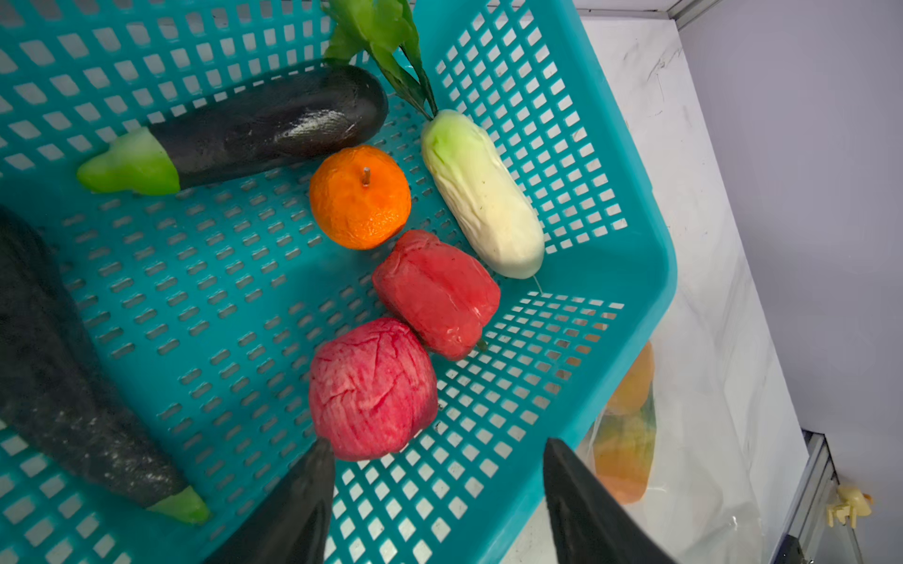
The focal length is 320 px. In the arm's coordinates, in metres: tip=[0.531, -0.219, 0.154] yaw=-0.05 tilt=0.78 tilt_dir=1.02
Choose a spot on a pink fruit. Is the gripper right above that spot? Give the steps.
Pink fruit: at (374, 394)
Where the gripper would land: (384, 419)
Offset right in the image ≈ -0.005 m
Offset up in the image ≈ 0.011 m
Image right, in the arm's axes = (cos(yaw), sin(yaw)) = (cos(-0.05), sin(-0.05)) = (0.999, -0.050)
Image up, in the arm's axes = (-sin(yaw), cos(yaw)) = (0.050, 0.999)
Move = offset right · image right + offset up · image up = -0.005 · (0.999, -0.050) + 0.011 · (0.050, 0.999) = (-0.004, 0.011) m
Goal = tip + move = (0.531, -0.219) + (-0.004, 0.011) = (0.527, -0.208) m
Length of the move = √((-0.004)² + 0.011²) = 0.012 m
Lined up (within 0.02 m)? 0.012 < 0.02, so yes
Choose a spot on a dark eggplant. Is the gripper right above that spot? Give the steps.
Dark eggplant: at (302, 116)
Where the gripper would land: (384, 419)
Offset right in the image ≈ -0.044 m
Offset up in the image ≈ 0.146 m
Image right, in the arm's axes = (cos(yaw), sin(yaw)) = (cos(-0.05), sin(-0.05)) = (0.999, -0.050)
Image up, in the arm's axes = (-sin(yaw), cos(yaw)) = (0.050, 0.999)
Move = offset right · image right + offset up · image up = -0.044 · (0.999, -0.050) + 0.146 · (0.050, 0.999) = (-0.037, 0.148) m
Goal = tip + move = (0.531, -0.219) + (-0.037, 0.148) = (0.494, -0.071) m
Length of the move = √((-0.037)² + 0.148²) = 0.153 m
Lined up (within 0.02 m)? 0.153 ≥ 0.02, so no
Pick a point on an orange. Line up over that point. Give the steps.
Orange: at (359, 183)
Where the gripper would land: (384, 419)
Offset right in the image ≈ -0.013 m
Offset up in the image ≈ 0.115 m
Image right, in the arm's axes = (cos(yaw), sin(yaw)) = (cos(-0.05), sin(-0.05)) = (0.999, -0.050)
Image up, in the arm's axes = (-sin(yaw), cos(yaw)) = (0.050, 0.999)
Move = offset right · image right + offset up · image up = -0.013 · (0.999, -0.050) + 0.115 · (0.050, 0.999) = (-0.007, 0.116) m
Goal = tip + move = (0.531, -0.219) + (-0.007, 0.116) = (0.524, -0.103) m
Length of the move = √((-0.007)² + 0.116²) = 0.116 m
Lined up already (within 0.02 m)? 0.116 ≥ 0.02, so no
